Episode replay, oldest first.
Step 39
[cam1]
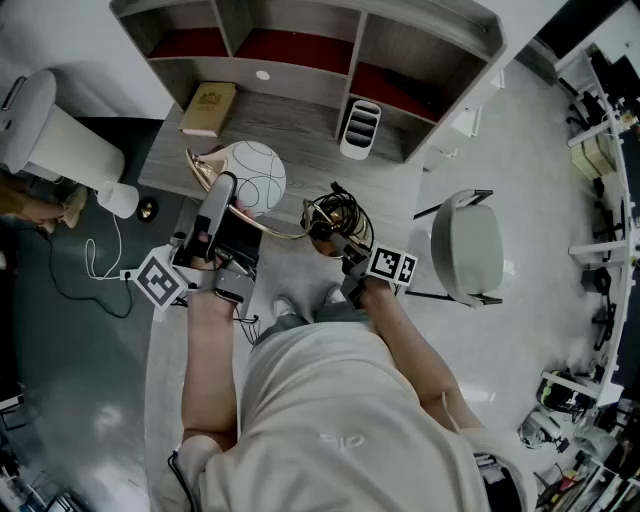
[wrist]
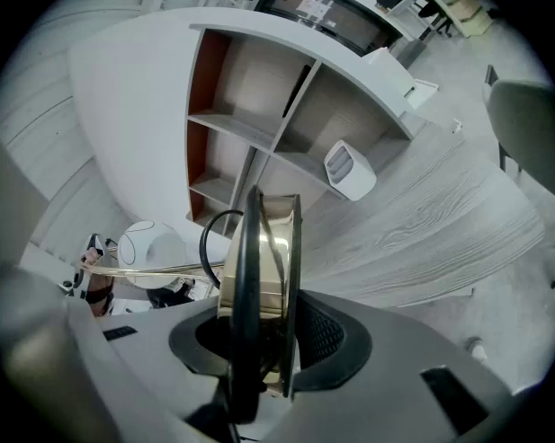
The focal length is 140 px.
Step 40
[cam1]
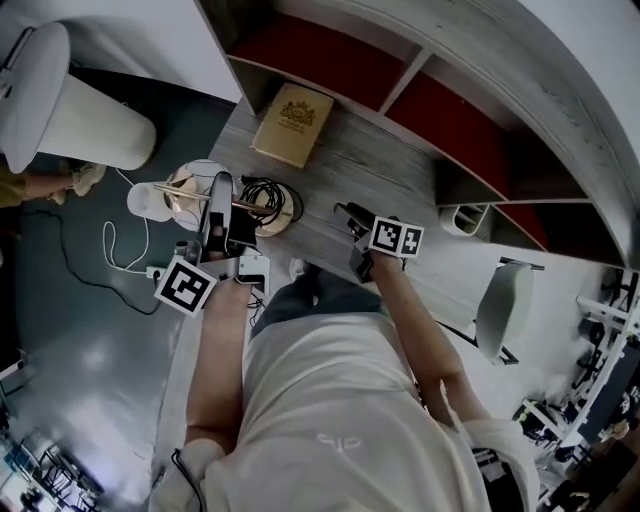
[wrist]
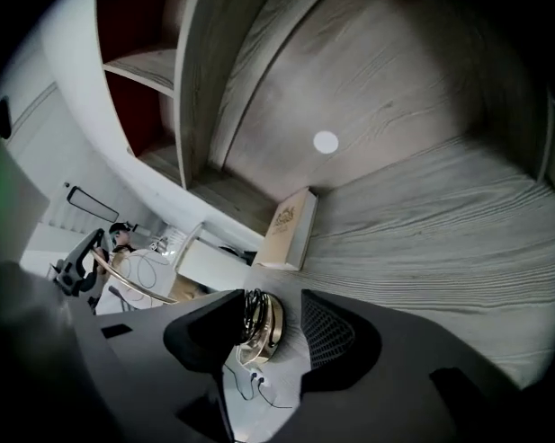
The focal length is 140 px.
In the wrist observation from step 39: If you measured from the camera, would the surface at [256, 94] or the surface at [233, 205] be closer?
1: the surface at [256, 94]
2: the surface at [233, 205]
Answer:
1: the surface at [256, 94]
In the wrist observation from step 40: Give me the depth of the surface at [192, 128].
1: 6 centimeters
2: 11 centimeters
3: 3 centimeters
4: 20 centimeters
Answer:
4: 20 centimeters
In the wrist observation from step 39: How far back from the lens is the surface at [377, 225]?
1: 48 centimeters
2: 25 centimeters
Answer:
2: 25 centimeters
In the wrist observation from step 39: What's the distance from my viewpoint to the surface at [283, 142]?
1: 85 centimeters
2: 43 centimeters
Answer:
2: 43 centimeters
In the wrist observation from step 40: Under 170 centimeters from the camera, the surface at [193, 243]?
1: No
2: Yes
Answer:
2: Yes
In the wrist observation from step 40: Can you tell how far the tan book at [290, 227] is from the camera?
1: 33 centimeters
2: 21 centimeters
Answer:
1: 33 centimeters
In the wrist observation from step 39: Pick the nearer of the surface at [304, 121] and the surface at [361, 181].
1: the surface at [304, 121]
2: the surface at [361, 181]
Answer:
2: the surface at [361, 181]
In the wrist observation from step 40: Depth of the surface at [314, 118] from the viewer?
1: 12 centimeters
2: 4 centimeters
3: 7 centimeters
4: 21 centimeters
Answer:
4: 21 centimeters
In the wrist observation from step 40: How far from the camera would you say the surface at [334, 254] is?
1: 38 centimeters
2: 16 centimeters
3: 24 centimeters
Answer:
3: 24 centimeters
